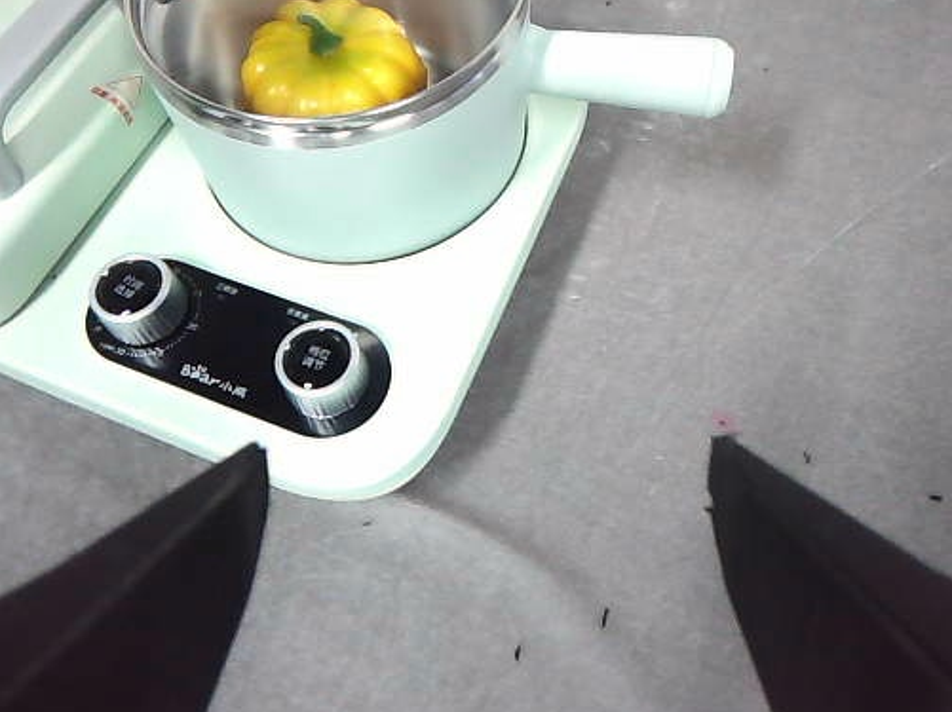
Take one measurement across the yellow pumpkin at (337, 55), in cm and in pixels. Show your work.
Real size ~ 7.4 cm
Edges: (240, 67), (412, 46)
Size in pixels = sqrt((412 - 240)**2 + (67 - 46)**2) = 173 px
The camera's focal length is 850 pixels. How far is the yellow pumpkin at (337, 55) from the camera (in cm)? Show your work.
Depth = focal length * real size / size in pixels = 850 * 7.4 / 173 = 36.4 cm
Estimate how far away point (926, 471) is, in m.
0.369
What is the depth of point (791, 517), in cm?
9.5
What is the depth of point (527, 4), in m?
0.328
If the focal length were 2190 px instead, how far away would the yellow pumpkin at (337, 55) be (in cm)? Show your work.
Depth = focal length * real size / size in pixels = 2190 * 7.4 / 173 = 93.7 cm
